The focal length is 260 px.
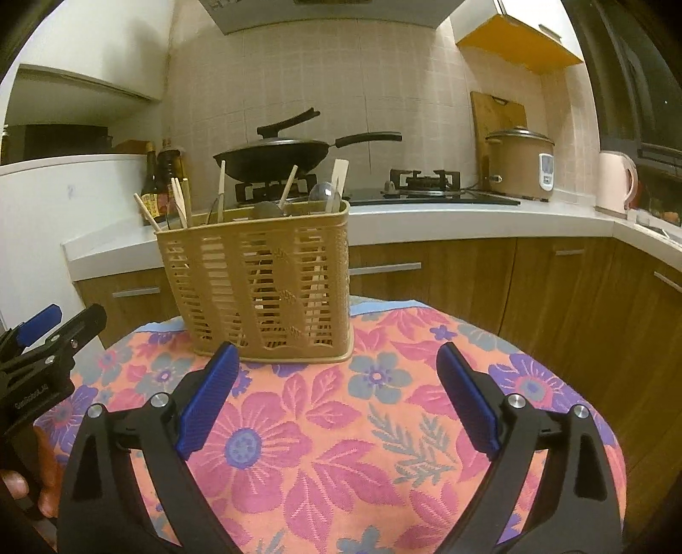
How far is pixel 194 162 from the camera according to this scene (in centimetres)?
83.4

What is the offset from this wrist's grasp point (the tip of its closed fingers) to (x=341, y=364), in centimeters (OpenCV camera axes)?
(0.0, 4.9, 11.8)

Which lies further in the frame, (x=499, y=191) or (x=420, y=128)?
(x=420, y=128)

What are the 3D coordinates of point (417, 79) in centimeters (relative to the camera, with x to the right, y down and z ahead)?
(30.6, -78.2, 78.1)

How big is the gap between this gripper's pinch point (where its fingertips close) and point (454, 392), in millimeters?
63

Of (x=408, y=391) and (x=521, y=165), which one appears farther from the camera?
(x=521, y=165)

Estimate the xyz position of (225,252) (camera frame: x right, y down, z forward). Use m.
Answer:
(-0.096, -0.021, 0.204)

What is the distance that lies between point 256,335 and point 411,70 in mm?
1081

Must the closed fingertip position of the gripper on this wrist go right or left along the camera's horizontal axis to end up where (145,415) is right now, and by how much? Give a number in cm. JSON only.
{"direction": "left", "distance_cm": 6.0}

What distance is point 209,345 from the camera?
0.255 metres

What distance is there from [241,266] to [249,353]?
96 mm

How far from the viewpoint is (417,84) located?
2.590 feet

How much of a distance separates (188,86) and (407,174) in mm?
926

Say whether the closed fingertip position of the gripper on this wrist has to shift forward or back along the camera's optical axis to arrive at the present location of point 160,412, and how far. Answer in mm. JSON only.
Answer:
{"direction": "back", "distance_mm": 72}

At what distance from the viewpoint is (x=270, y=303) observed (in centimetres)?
22.5

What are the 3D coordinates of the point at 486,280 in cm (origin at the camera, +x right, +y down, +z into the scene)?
(29.7, 0.5, 47.3)

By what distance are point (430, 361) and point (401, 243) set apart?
22.3cm

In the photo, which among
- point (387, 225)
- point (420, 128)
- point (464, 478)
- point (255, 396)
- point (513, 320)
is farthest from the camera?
point (420, 128)

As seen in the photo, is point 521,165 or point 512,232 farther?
point 521,165

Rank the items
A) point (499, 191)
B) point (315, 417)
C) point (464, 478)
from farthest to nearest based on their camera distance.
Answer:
point (499, 191), point (315, 417), point (464, 478)

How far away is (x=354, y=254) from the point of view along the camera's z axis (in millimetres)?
416

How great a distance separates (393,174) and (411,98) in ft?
1.489

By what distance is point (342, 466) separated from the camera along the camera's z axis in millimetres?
147

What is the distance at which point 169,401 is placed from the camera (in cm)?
6.2

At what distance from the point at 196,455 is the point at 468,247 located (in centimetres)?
48.9

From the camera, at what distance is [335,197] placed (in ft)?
0.805

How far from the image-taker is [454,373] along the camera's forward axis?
84 millimetres
